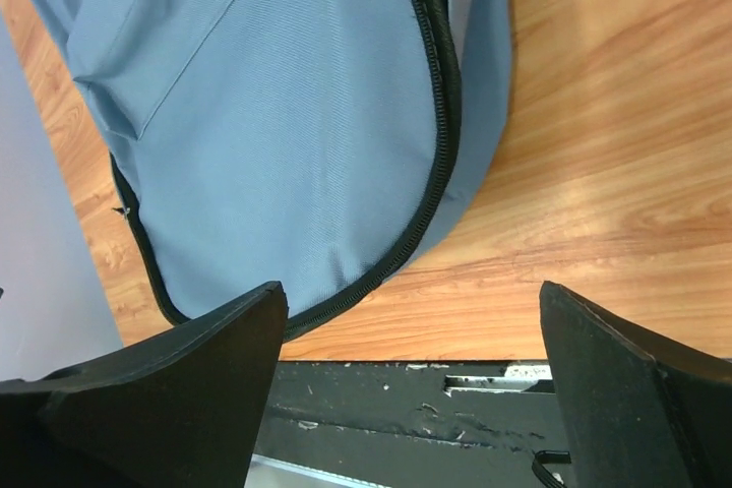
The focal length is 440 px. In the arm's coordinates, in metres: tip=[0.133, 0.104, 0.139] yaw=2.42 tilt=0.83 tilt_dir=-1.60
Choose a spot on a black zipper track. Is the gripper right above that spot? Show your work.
Black zipper track: pixel (434, 194)
Spot straight below the gripper: (535, 221)
Error right in the image ≈ -0.012 m
Error up in the image ≈ 0.026 m
Image right, in the arm's axes = (cos(yaw), sin(yaw)) = (cos(2.42), sin(2.42)) = (-0.751, 0.661)
Image up, in the arm's axes = (-sin(yaw), cos(yaw)) = (-0.661, -0.751)
Move = error right × image right + error up × image up = -0.012 × (-0.751, 0.661) + 0.026 × (-0.661, -0.751) = (-0.008, -0.027) m
Goal = tip + move = (0.133, 0.104) + (-0.008, -0.027) = (0.125, 0.077) m
Distance to move = √((-0.008)² + (-0.027)²) = 0.028 m
Lined up (within 0.02 m)? 0.028 ≥ 0.02, so no
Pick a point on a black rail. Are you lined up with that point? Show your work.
Black rail: pixel (413, 408)
Spot straight below the gripper: (535, 221)
Error right in the image ≈ -0.089 m
Error up in the image ≈ -0.164 m
Image right, in the arm's axes = (cos(yaw), sin(yaw)) = (cos(2.42), sin(2.42)) = (-0.751, 0.661)
Image up, in the arm's axes = (-sin(yaw), cos(yaw)) = (-0.661, -0.751)
Move = error right × image right + error up × image up = -0.089 × (-0.751, 0.661) + (-0.164) × (-0.661, -0.751) = (0.175, 0.064) m
Goal = tip + move = (0.133, 0.104) + (0.175, 0.064) = (0.308, 0.168) m
Distance to move = √(0.175² + 0.064²) = 0.186 m
Lined up (within 0.02 m)? 0.186 ≥ 0.02, so no
